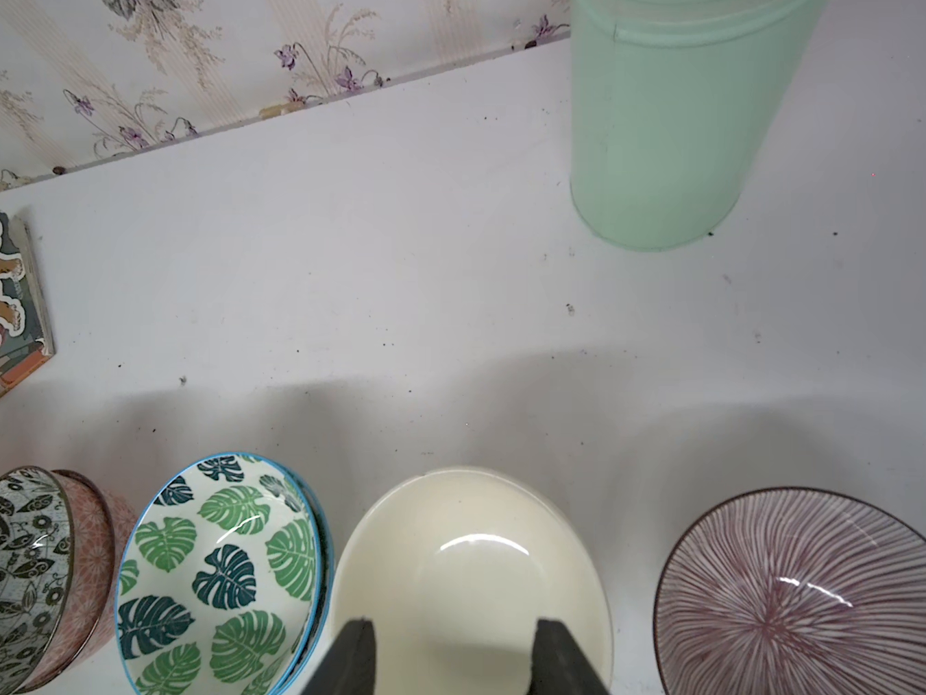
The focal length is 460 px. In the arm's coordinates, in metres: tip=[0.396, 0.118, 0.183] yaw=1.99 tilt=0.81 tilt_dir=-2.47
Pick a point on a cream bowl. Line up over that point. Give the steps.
Cream bowl: pixel (465, 560)
Where the gripper would land: (518, 586)
Gap right in the picture ~ -0.026 m
Gap up in the picture ~ 0.010 m
Picture right, in the arm's axes = (cos(yaw), sin(yaw)) = (cos(1.99), sin(1.99)) = (-0.407, 0.913)
Picture up, in the arm's axes = (-sin(yaw), cos(yaw)) = (-0.913, -0.407)
Move = gap right * picture right + gap up * picture up = -0.026 * (-0.407, 0.913) + 0.010 * (-0.913, -0.407) = (0.001, -0.028) m
Target = tip + move = (0.396, 0.118) + (0.001, -0.028) = (0.397, 0.090) m
Length of the move = sqrt(0.001**2 + (-0.028)**2) = 0.028 m
Lined up to begin with (within 0.02 m)? 0.028 >= 0.02, so no
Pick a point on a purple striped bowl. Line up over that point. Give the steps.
Purple striped bowl: pixel (835, 669)
Where the gripper would land: (518, 586)
Gap right in the picture ~ 0.132 m
Gap up in the picture ~ -0.028 m
Picture right, in the arm's axes = (cos(yaw), sin(yaw)) = (cos(1.99), sin(1.99)) = (-0.407, 0.913)
Picture up, in the arm's axes = (-sin(yaw), cos(yaw)) = (-0.913, -0.407)
Move = gap right * picture right + gap up * picture up = 0.132 * (-0.407, 0.913) + (-0.028) * (-0.913, -0.407) = (-0.028, 0.132) m
Target = tip + move = (0.396, 0.118) + (-0.028, 0.132) = (0.368, 0.250) m
Length of the move = sqrt((-0.028)**2 + 0.132**2) = 0.135 m
Lined up to begin with (within 0.02 m)? 0.135 >= 0.02, so no
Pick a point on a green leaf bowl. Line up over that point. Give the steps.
Green leaf bowl: pixel (227, 566)
Where the gripper would land: (518, 586)
Gap right in the picture ~ -0.179 m
Gap up in the picture ~ 0.004 m
Picture right, in the arm's axes = (cos(yaw), sin(yaw)) = (cos(1.99), sin(1.99)) = (-0.407, 0.913)
Picture up, in the arm's axes = (-sin(yaw), cos(yaw)) = (-0.913, -0.407)
Move = gap right * picture right + gap up * picture up = -0.179 * (-0.407, 0.913) + 0.004 * (-0.913, -0.407) = (0.069, -0.165) m
Target = tip + move = (0.396, 0.118) + (0.069, -0.165) = (0.465, -0.047) m
Length of the move = sqrt(0.069**2 + (-0.165)**2) = 0.179 m
Lined up to begin with (within 0.02 m)? 0.179 >= 0.02, so no
